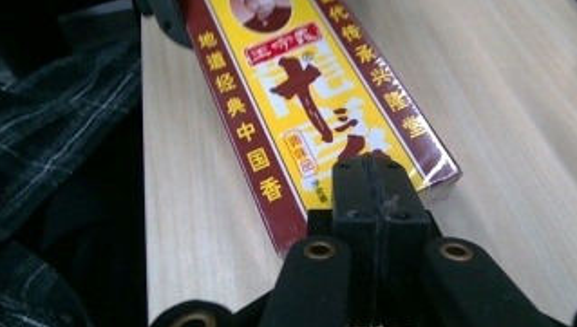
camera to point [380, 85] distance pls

5.0 inches

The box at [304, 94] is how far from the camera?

5.1 inches

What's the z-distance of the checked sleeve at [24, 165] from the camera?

9.0 inches

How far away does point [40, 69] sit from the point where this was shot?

12.2 inches

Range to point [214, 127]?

7.3 inches

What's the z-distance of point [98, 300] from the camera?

7.4 inches

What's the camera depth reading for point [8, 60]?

15.6 inches

